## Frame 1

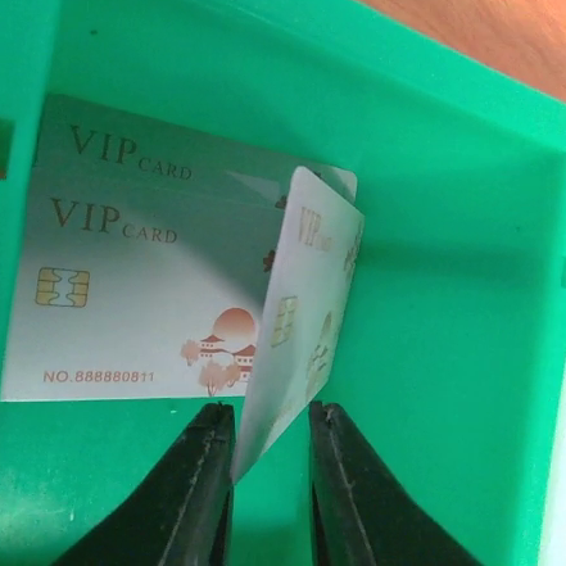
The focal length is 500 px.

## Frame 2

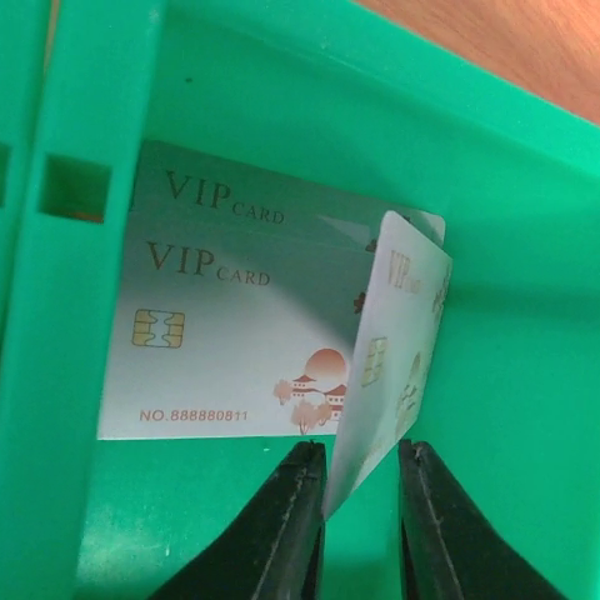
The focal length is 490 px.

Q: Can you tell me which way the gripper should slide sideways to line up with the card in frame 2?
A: left
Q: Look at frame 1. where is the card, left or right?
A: left
